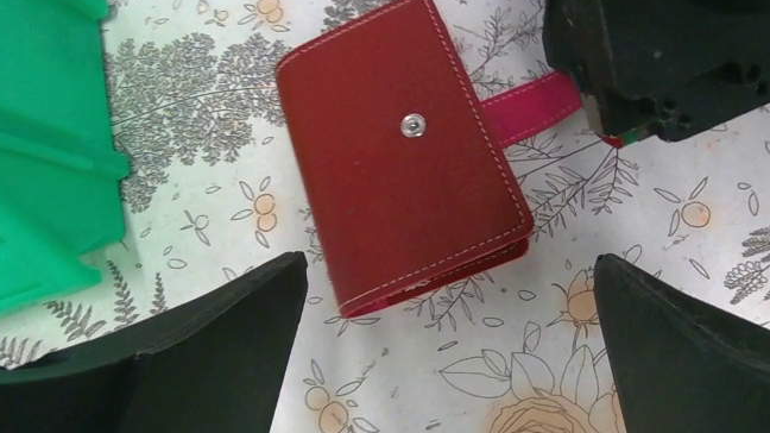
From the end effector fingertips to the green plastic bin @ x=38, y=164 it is 16.7 centimeters.
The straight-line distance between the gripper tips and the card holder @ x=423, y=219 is 3.1 centimeters.
